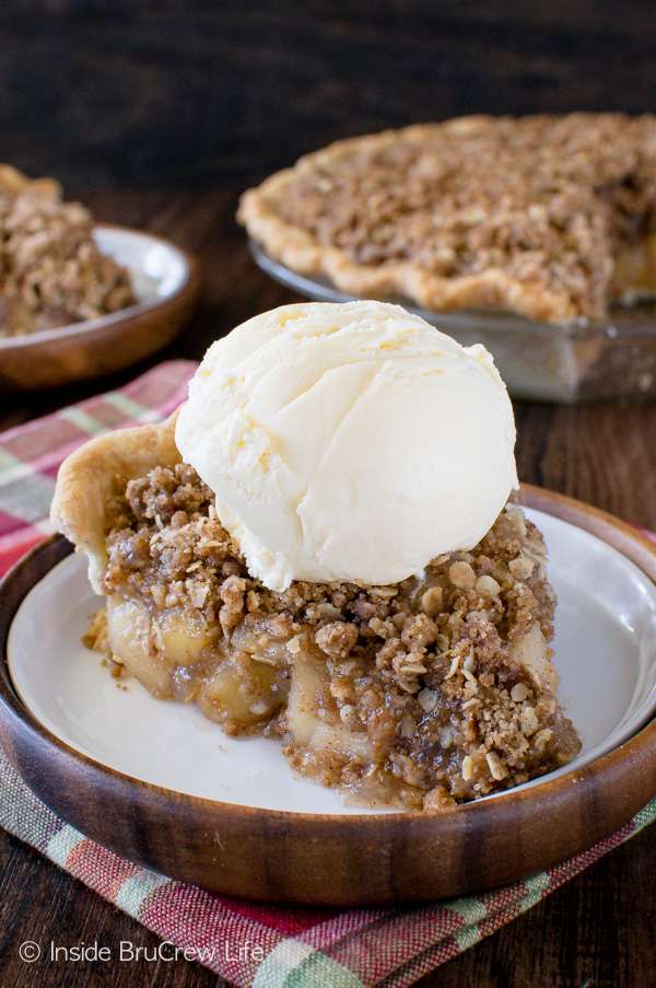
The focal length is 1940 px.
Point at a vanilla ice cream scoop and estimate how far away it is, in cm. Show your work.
Position in the image: (350, 442)
Edge pixels: (179, 419), (514, 462)
Apparent size = √((514 − 179)² + (462 − 419)²) = 338 px
Actual size ≈ 7.0 cm
Depth = focal length × actual size ÷ apparent size = 1940 × 7.0 ÷ 338 = 40.2 cm
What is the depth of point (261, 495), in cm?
40.2
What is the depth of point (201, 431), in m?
0.412
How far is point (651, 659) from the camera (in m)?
0.424
